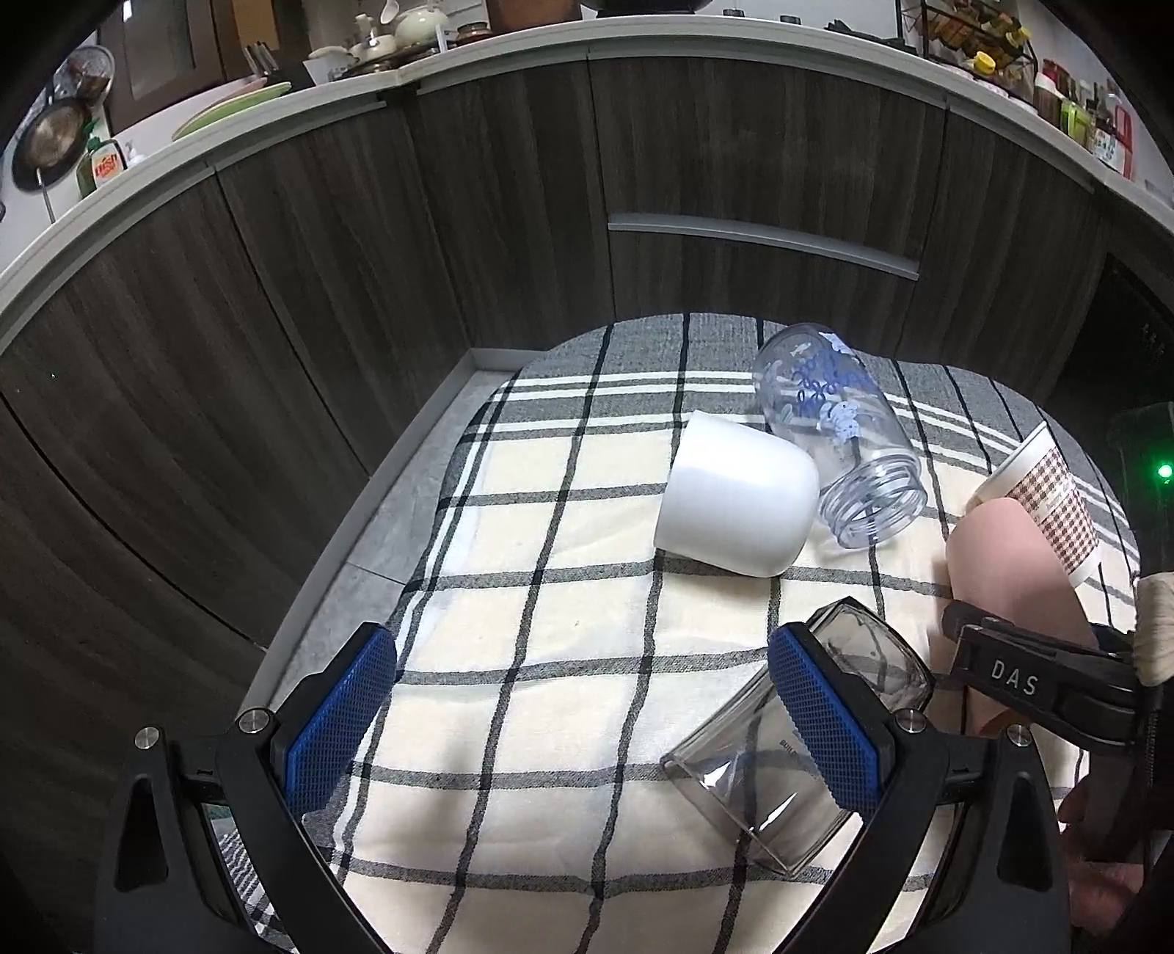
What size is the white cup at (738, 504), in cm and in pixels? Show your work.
True span ≈ 6.3 cm
Endpoints: (719, 567), (762, 431)
Apparent span = √((762 - 719)² + (567 - 431)²) = 143 px
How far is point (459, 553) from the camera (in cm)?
24.3
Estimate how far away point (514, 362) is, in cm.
110.4
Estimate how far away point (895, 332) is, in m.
0.689
